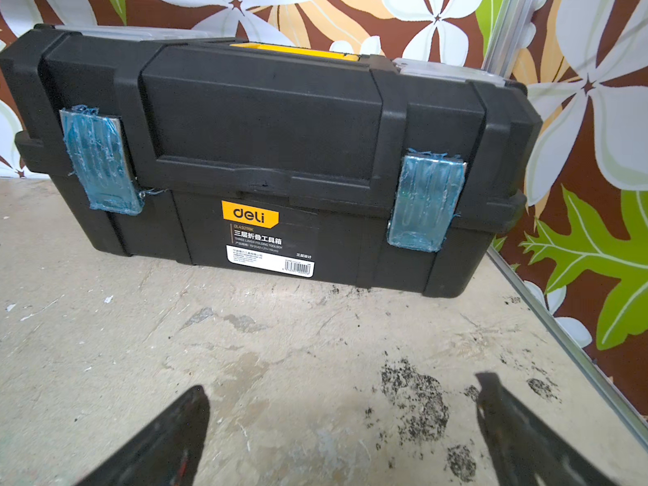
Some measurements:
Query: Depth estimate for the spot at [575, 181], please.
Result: 30.3 centimetres
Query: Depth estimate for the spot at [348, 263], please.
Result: 26.7 centimetres
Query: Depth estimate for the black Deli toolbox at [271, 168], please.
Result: 22.1 centimetres
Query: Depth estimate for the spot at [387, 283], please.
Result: 27.9 centimetres
